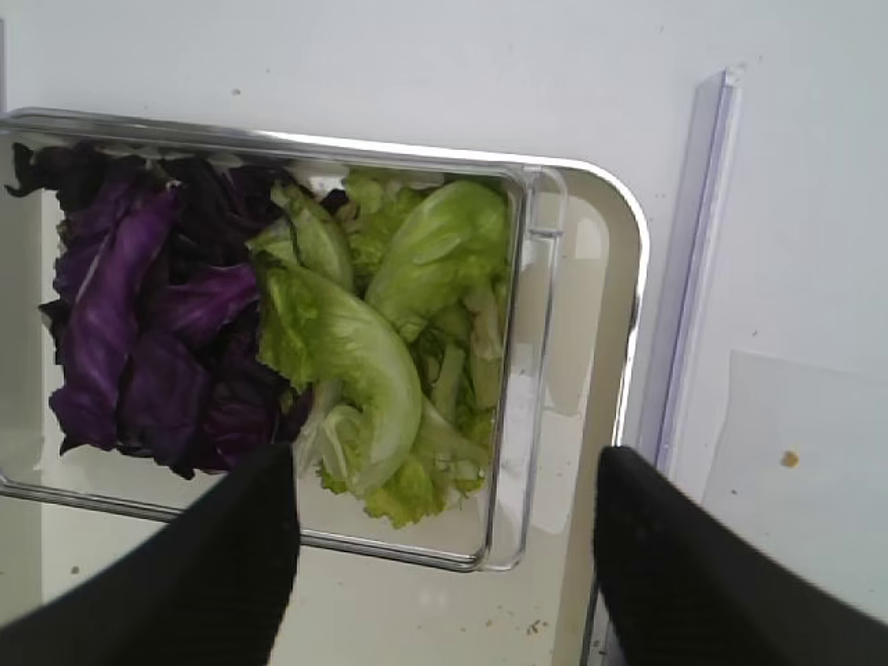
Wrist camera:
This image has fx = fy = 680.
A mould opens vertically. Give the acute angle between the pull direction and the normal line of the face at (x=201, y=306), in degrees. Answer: 18 degrees
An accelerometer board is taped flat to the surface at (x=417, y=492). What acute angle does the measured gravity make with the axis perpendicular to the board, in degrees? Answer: 17 degrees
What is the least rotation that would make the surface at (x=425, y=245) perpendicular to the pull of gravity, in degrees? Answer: 25 degrees
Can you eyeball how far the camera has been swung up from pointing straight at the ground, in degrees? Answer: 14 degrees
